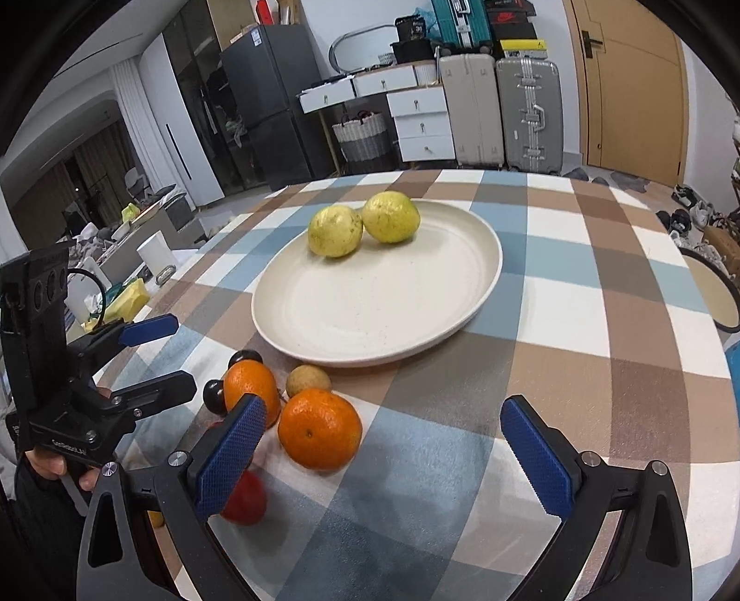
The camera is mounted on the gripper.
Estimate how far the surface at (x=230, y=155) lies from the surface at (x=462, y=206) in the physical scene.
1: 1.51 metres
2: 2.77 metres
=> 2
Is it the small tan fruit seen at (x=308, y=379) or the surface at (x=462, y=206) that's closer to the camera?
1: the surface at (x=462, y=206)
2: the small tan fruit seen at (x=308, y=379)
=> 2
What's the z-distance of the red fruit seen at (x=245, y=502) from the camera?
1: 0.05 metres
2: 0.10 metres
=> 2
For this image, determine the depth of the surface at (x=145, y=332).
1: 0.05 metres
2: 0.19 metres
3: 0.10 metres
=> 2
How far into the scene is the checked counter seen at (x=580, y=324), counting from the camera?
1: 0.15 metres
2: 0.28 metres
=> 1
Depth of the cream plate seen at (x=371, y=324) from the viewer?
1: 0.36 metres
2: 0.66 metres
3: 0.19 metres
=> 3
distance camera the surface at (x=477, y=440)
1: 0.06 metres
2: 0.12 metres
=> 2
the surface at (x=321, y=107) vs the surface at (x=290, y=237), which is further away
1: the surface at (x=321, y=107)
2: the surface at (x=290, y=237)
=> 1
